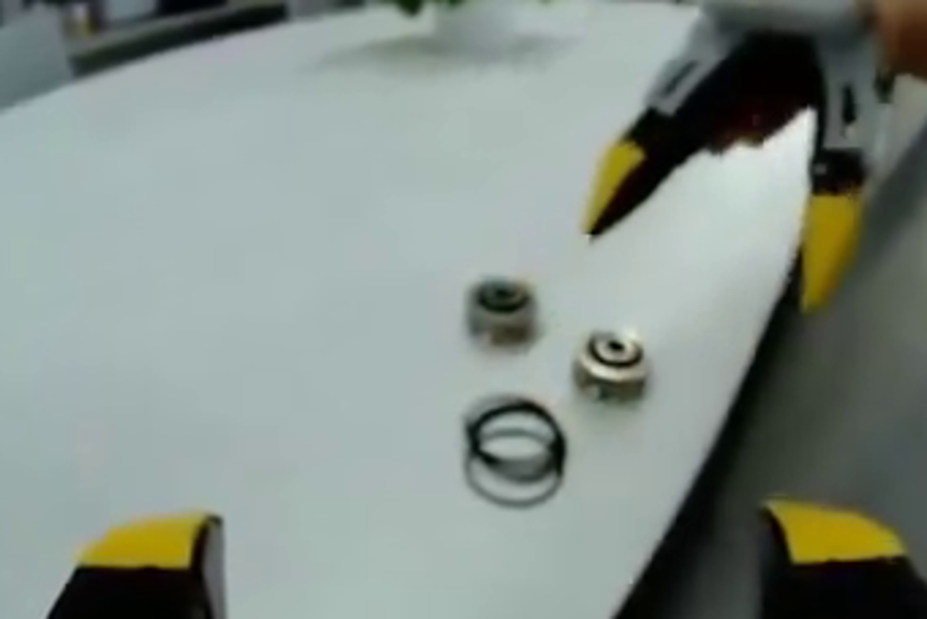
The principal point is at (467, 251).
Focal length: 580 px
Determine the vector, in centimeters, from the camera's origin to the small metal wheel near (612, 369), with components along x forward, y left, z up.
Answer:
(27.9, -6.7, -5.9)
